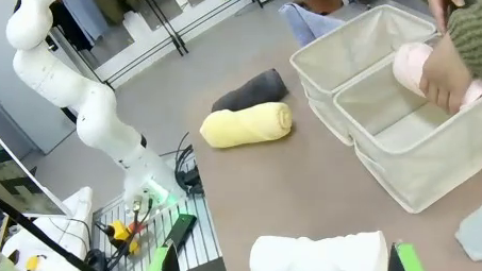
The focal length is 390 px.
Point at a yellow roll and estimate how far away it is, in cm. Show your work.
Location: (267, 121)
Edges: (243, 110), (249, 142)
Span in pixels = √((249 − 243)² + (142 − 110)²) = 33 px
Real span ≈ 7.8 cm
Depth = focal length × real span / span in pixels = 390 × 7.8 / 33 = 92.2 cm
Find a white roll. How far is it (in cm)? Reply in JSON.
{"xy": [343, 263], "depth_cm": 52.1}
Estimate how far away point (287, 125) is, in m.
0.88
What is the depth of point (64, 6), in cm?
361.0
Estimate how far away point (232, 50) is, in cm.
361.0
